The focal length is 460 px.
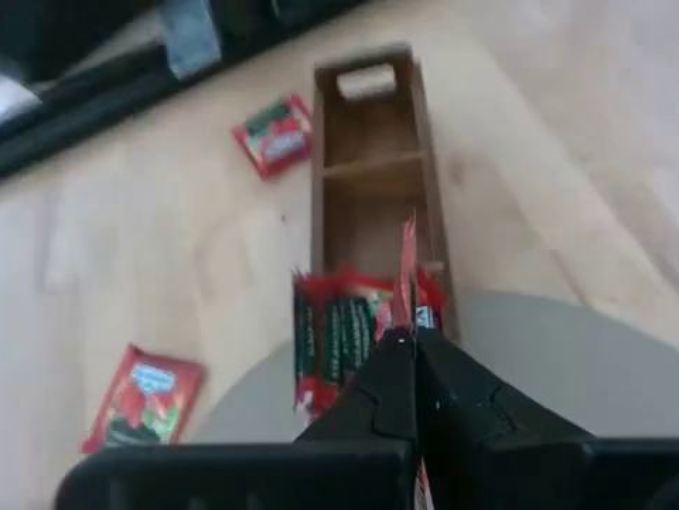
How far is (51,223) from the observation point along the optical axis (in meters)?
0.43

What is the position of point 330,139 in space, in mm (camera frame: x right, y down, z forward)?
(-6, -83, 332)

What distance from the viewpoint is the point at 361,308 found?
22.4 cm

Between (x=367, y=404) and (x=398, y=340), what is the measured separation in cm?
3.0

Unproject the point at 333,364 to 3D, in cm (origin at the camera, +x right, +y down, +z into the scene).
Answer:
(-0.3, 5.0, 20.8)

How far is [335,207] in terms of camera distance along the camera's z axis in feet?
1.07

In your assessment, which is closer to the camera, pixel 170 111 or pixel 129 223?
pixel 129 223

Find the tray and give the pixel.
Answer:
[367, 156]

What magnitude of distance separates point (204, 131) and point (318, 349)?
0.28m

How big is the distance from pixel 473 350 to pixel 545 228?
0.09m

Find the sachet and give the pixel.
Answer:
(405,276)

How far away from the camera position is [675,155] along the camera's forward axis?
279 millimetres

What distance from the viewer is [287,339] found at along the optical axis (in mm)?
303

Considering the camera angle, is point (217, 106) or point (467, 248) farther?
point (217, 106)

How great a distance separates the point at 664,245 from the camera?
10.11 inches

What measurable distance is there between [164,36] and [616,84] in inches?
16.29

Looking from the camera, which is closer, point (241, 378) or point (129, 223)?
point (241, 378)

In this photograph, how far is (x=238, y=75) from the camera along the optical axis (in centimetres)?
44.3

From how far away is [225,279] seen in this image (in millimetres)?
340
